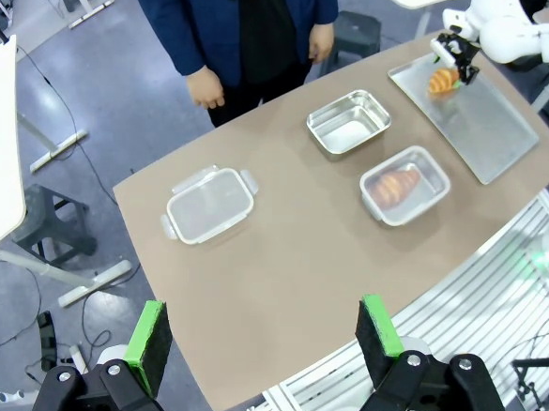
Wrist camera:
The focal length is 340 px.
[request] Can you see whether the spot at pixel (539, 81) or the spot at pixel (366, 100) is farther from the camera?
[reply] spot at pixel (539, 81)
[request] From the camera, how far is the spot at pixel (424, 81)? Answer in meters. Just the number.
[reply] 0.87
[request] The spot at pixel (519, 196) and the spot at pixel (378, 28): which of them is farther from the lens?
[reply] spot at pixel (378, 28)
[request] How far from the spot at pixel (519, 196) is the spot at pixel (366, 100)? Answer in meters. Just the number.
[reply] 0.48
